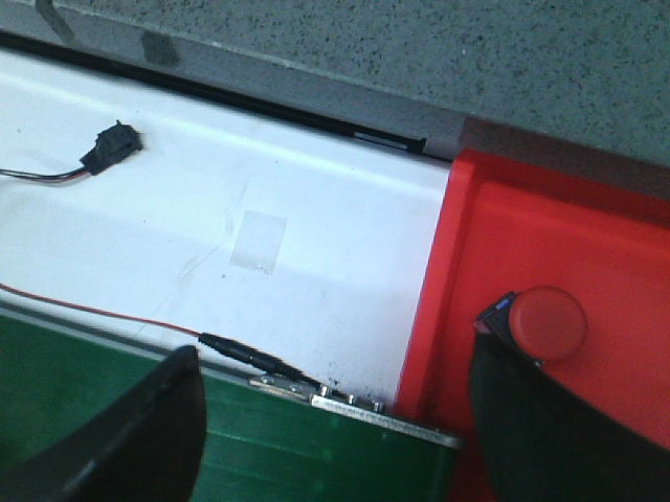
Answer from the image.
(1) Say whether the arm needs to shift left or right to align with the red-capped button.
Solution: The red-capped button? right.
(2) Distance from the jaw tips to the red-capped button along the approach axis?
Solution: Approx. 13.3 cm.
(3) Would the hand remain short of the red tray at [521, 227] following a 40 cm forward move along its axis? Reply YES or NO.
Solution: NO.
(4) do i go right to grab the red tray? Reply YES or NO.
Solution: YES.
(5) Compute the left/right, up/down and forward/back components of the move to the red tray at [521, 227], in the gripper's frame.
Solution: You'd move 12.3 cm to the right, 4.4 cm down and 23.1 cm forward.
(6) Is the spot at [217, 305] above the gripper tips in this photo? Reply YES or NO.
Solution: YES.
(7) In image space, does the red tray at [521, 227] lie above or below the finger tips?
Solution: The red tray at [521, 227] appears above the finger tips in the photo.
